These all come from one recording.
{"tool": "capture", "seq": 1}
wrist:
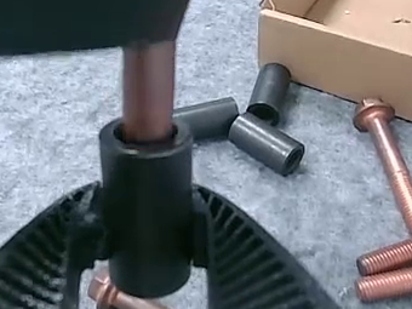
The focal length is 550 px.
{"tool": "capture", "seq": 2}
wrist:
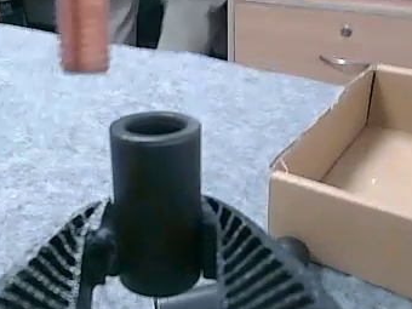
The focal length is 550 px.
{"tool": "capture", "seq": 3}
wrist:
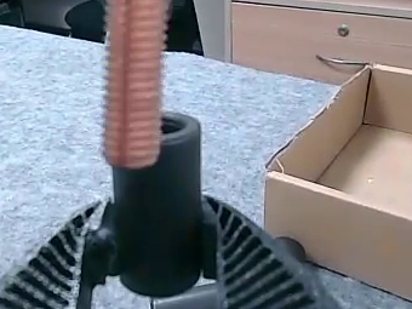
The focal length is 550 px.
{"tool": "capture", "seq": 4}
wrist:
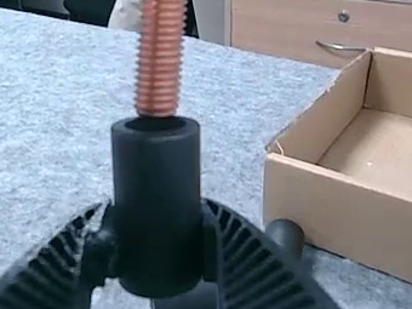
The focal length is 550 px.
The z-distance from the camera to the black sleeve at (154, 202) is 11.3 cm.
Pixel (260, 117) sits 34.9 cm from the camera.
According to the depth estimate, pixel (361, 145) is 32.4 cm from the camera.
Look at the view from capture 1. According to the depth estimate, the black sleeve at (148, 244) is 12.0 cm from the camera.
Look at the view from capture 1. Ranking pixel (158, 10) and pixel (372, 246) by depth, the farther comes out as pixel (372, 246).
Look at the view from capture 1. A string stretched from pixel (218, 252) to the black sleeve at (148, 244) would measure 1.8 cm.
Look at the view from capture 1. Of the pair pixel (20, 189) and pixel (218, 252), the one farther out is pixel (20, 189).
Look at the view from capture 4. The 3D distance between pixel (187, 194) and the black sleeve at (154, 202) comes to 0.7 cm.
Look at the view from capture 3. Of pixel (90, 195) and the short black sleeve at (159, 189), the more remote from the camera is pixel (90, 195).
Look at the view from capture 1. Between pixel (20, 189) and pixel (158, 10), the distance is 19.6 cm.
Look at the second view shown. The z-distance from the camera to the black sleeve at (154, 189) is 11.4 cm.
